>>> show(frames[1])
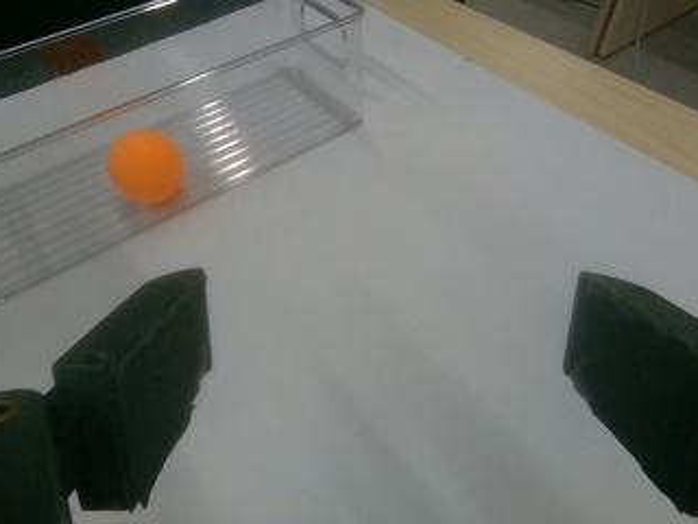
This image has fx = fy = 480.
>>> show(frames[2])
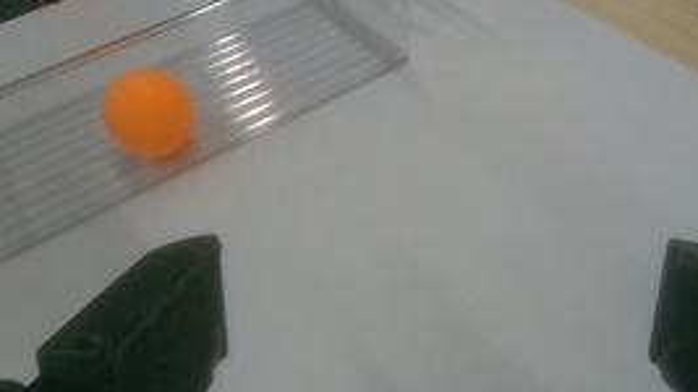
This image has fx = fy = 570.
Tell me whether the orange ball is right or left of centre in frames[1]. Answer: left
